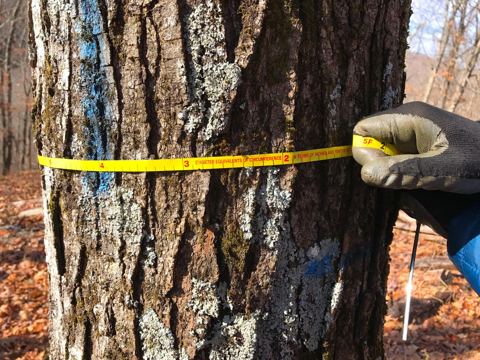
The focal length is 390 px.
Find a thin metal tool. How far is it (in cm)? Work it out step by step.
Pixel: (410, 281)
Edge pixels: (403, 340), (417, 221)
Size in the image = sqrt((417 - 403)^2 + (340 - 221)^2) = 120 px
Physical size ≈ 11.1 cm
Depth = focal length * physical size / size in the image = 390 * 11.1 / 120 = 36.1 cm
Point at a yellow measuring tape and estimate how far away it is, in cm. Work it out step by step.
Pixel: (217, 161)
Edge pixels: (41, 163), (395, 149)
Size in the image = sqrt((395 - 41)^2 + (163 - 149)^2) = 354 px
Physical size ≈ 27.9 cm
Depth = focal length * physical size / size in the image = 390 * 27.9 / 354 = 30.7 cm
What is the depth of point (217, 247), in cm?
30.7
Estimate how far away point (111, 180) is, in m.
0.312
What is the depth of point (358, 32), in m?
0.316
